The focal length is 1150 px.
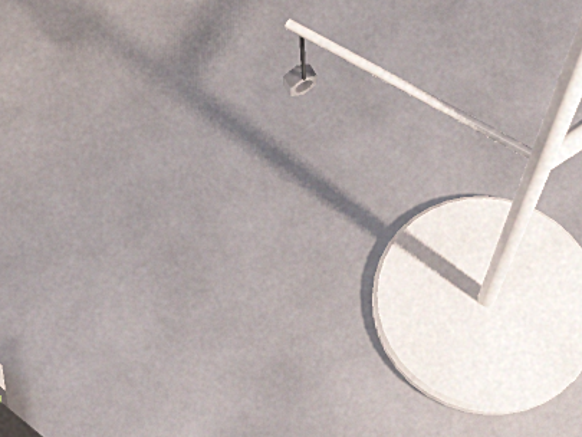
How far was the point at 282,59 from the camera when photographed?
0.815m

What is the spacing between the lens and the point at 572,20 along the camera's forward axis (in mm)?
817

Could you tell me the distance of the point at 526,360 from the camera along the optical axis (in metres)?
0.716

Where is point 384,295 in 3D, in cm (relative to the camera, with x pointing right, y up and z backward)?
(5.9, -4.8, -73.4)

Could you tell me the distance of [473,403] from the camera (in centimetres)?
70.8

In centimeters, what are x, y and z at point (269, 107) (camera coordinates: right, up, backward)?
(-1.5, 7.8, -80.1)

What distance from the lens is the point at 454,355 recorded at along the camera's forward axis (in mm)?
719

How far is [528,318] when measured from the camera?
0.726 m

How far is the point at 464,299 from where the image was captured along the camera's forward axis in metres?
0.732

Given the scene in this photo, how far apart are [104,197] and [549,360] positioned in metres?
0.308

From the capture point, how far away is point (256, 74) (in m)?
0.811

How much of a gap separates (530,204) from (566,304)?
0.576 feet

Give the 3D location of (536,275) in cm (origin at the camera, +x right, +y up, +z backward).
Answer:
(15.3, -3.5, -73.6)

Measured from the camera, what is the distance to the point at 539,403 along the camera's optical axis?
0.711 metres

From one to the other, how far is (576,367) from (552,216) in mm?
105
